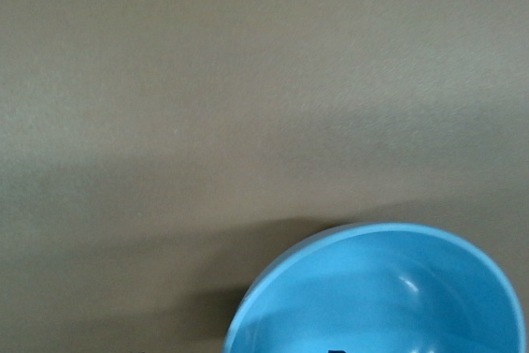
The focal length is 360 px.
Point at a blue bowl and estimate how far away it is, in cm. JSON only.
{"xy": [379, 335], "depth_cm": 19.3}
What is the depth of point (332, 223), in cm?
19.2
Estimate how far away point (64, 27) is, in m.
0.159
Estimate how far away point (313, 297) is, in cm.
18.7
